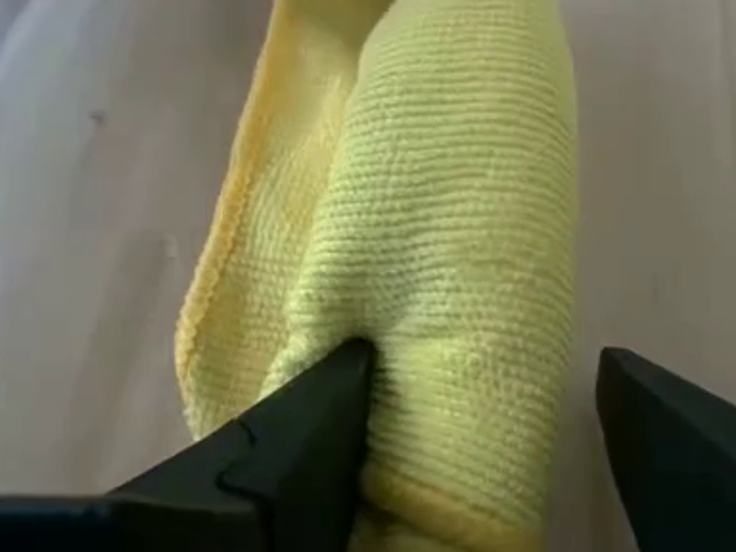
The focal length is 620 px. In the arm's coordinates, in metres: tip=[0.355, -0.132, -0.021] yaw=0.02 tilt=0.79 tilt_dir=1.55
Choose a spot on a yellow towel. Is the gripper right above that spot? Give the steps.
Yellow towel: pixel (390, 238)
Going straight down, the gripper lands at: (497, 378)
Gap right in the image: about -0.020 m
Gap up in the image: about 0.021 m
Image right, in the arm's axes = (cos(yaw), sin(yaw)) = (cos(0.02), sin(0.02)) = (1.000, 0.020)
Image up, in the arm's axes = (-sin(yaw), cos(yaw)) = (-0.020, 1.000)
Move = gap right * image right + gap up * image up = -0.020 * (1.000, 0.020) + 0.021 * (-0.020, 1.000) = (-0.020, 0.021) m
New position = tip + move = (0.355, -0.132) + (-0.020, 0.021) = (0.335, -0.111) m
Distance to move = sqrt((-0.020)^2 + 0.021^2) = 0.029 m
Lined up (within 0.02 m)? 0.029 >= 0.02, so no
